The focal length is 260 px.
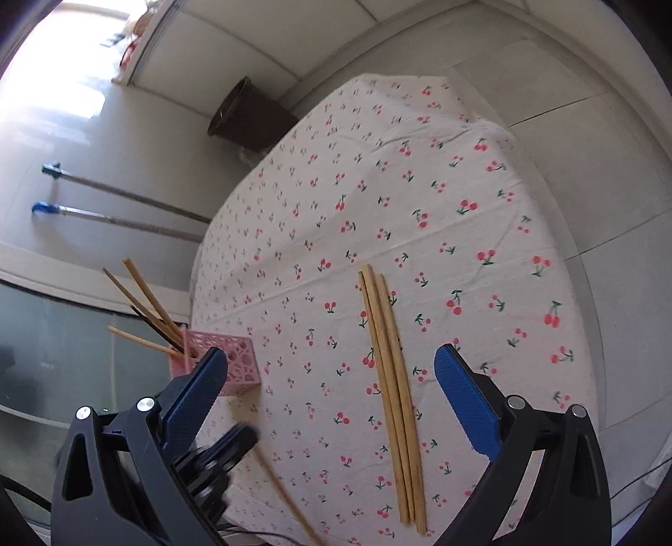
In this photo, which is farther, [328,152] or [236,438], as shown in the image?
[328,152]

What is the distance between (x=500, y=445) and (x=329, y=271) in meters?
0.23

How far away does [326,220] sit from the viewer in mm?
274

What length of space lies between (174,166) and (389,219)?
880 mm

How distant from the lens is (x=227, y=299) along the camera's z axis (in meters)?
0.41

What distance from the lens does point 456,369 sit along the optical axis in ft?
0.29

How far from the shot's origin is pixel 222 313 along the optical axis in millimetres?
414

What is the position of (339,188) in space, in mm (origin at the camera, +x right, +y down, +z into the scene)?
(8, -98, 271)

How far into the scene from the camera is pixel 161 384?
1.468 feet

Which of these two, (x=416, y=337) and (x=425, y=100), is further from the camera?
(x=425, y=100)

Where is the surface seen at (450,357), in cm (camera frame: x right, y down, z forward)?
(4.9, 3.3, 9.6)

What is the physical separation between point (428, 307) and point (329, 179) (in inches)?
7.29

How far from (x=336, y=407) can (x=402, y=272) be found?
139 mm

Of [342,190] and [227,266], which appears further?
[227,266]

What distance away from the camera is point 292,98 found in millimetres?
923

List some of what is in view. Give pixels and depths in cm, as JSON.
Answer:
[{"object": "round table", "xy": [420, 177], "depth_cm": 21.4}, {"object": "pink basket", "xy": [240, 357], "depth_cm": 31.0}]

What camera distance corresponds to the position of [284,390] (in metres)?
0.28

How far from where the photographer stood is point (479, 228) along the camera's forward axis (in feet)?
0.57
